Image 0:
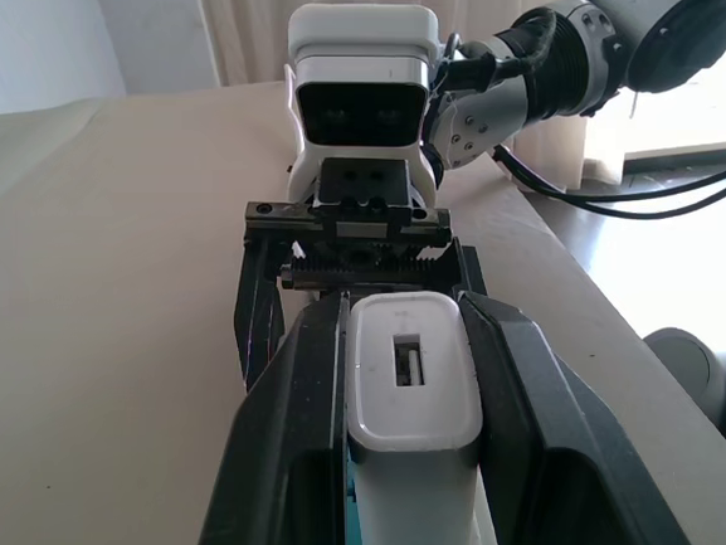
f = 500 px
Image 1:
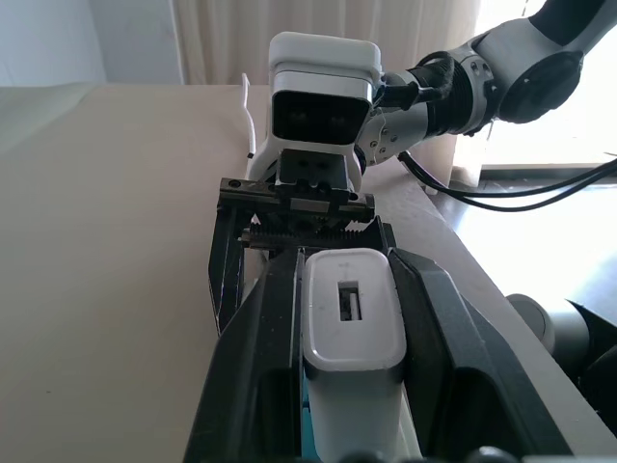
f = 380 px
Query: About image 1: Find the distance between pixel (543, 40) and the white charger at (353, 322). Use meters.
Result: Around 0.280 metres.
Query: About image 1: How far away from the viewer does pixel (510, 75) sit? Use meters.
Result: 0.266 metres from the camera.
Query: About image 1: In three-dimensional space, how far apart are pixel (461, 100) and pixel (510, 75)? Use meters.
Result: The distance is about 0.036 metres.
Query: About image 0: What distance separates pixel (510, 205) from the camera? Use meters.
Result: Maybe 0.314 metres.
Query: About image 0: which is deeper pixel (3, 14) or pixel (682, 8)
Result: It would be pixel (3, 14).
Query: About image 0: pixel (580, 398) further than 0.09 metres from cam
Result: no
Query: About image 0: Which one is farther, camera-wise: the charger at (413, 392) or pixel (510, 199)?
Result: Pixel (510, 199) is more distant.
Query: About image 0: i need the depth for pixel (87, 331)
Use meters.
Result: Close to 0.237 metres.
